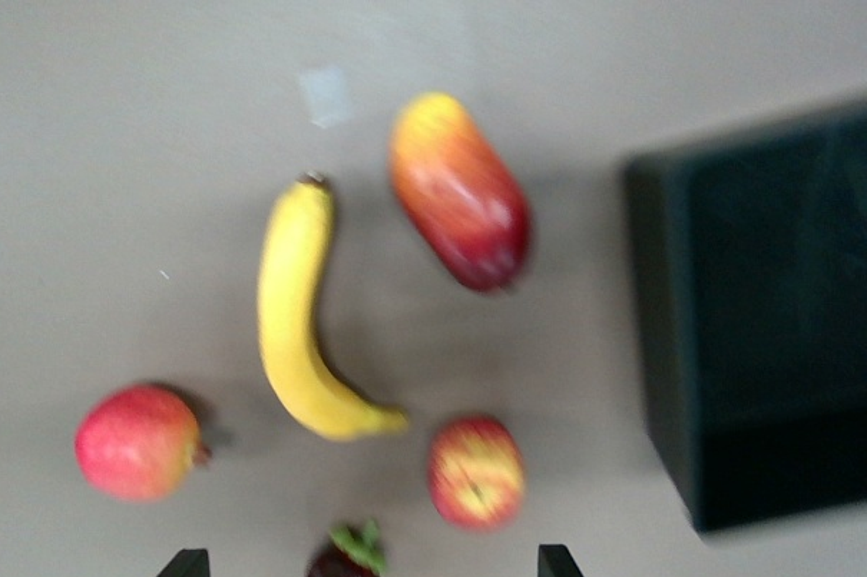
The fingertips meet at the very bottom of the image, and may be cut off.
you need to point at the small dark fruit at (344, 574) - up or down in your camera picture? down
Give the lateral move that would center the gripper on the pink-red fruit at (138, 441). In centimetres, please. left 16.9 centimeters
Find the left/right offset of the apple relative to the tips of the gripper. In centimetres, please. right 5.3 centimeters
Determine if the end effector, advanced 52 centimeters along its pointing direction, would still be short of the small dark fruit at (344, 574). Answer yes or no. no
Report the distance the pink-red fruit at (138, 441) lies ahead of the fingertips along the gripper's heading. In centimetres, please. approximately 19.6 centimeters
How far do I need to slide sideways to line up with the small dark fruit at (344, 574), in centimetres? left 4.3 centimeters
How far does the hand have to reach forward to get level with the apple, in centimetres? approximately 20.6 centimeters
